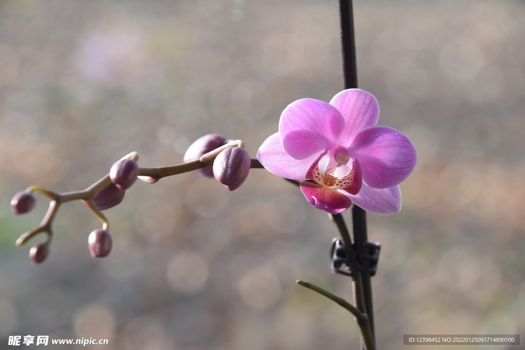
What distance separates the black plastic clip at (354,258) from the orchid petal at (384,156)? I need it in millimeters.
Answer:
53 mm.
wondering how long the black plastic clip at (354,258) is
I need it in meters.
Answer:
0.021 m.
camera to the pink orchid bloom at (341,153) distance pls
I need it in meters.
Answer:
0.270 m.
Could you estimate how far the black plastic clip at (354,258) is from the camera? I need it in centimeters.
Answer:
28.7 cm.
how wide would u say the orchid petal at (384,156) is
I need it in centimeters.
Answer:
2.6 cm.
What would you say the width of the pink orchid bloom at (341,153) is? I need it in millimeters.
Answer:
54 mm.
